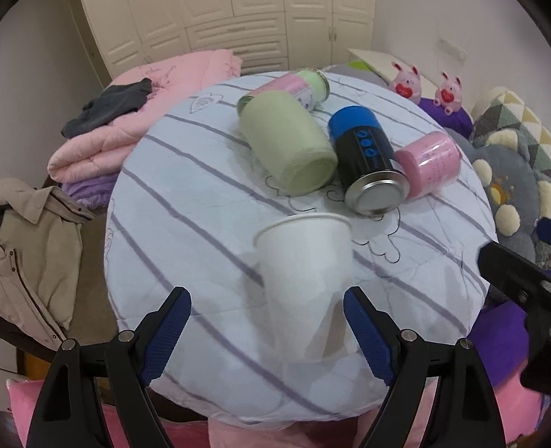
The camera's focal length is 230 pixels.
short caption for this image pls Gripper facing a white cup on a round table
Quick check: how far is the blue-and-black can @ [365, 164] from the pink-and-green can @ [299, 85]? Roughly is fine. ~0.16 meters
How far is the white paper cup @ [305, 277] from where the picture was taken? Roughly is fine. ~0.13 meters
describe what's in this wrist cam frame A white cup stands upright in front of black gripper parts on a round table with a striped cover, with several cans and a pale green cup-like container lying behind it and clothes, bedding and plush toys around the table.
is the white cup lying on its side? No, it's standing upright.
